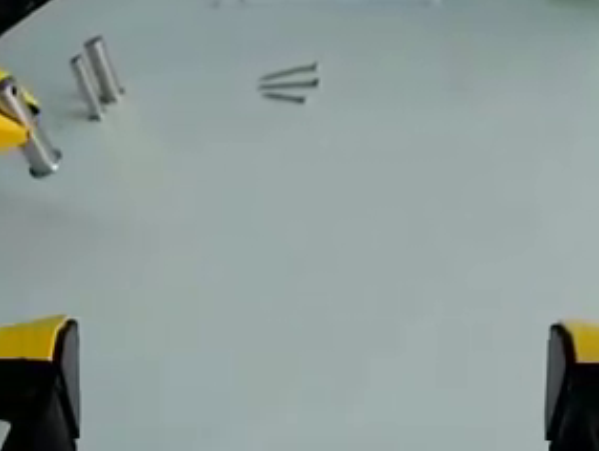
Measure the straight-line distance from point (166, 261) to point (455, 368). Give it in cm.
16.9
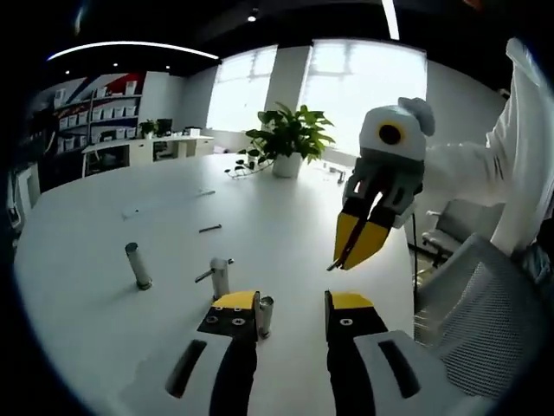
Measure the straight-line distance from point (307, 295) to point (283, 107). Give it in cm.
78.3
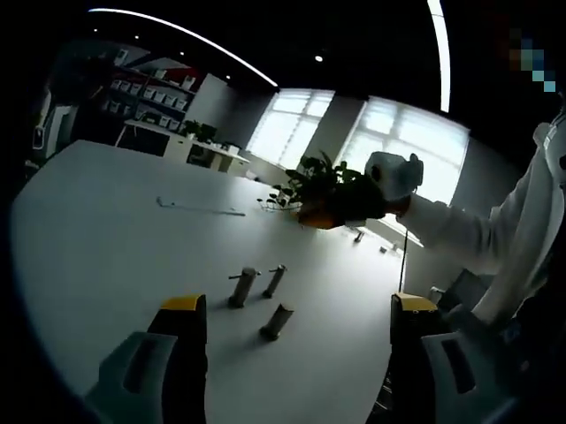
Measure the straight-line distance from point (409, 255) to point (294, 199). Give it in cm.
198.6
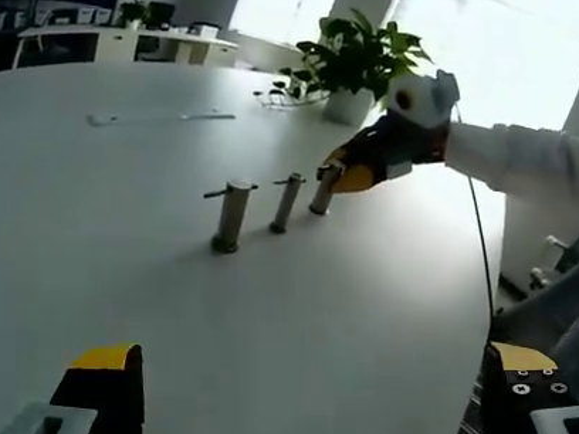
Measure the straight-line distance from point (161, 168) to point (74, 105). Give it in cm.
29.1
